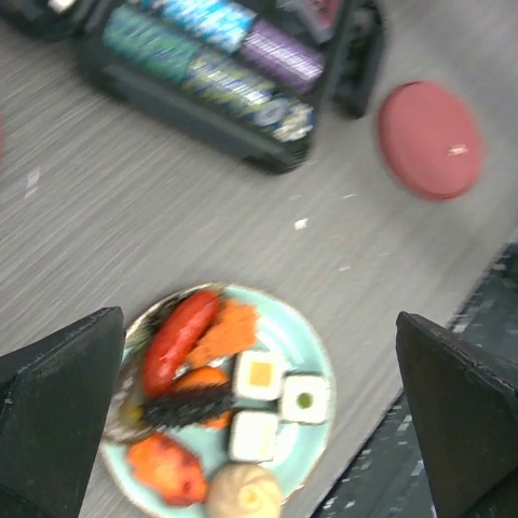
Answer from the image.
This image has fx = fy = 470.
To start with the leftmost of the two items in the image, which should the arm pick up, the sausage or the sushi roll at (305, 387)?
the sausage
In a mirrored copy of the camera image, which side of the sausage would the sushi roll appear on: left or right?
left
